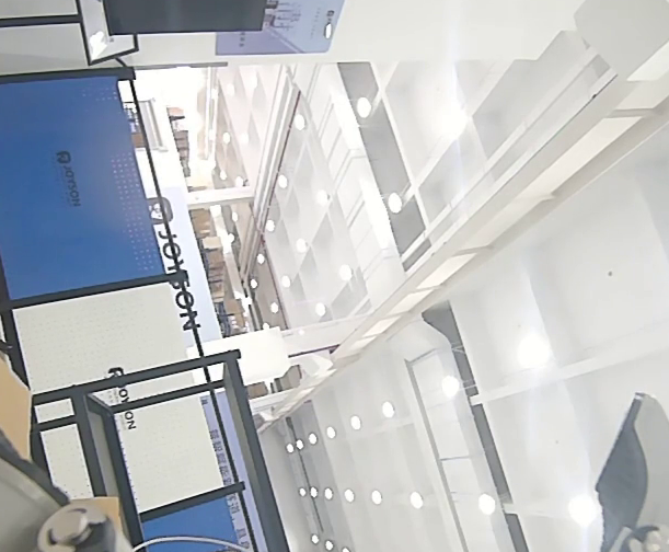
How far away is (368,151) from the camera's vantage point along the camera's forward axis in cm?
548.7

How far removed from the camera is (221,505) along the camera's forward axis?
3.04 m

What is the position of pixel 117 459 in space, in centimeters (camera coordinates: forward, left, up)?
(135.9, 57.6, -47.8)

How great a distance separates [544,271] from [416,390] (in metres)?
1.91

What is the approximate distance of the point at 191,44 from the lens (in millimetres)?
3590

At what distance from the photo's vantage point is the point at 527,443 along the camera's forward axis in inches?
174.56

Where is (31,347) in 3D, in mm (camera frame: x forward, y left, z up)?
(3220, 1819, -426)

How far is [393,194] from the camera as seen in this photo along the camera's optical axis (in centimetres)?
539.9

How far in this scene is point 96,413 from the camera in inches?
48.14

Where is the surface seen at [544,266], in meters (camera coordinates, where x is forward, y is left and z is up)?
(4.465, -1.800, 0.093)

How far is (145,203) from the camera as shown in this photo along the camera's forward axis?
3616mm

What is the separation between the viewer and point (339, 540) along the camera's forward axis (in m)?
6.00

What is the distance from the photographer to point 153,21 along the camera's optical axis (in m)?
2.86
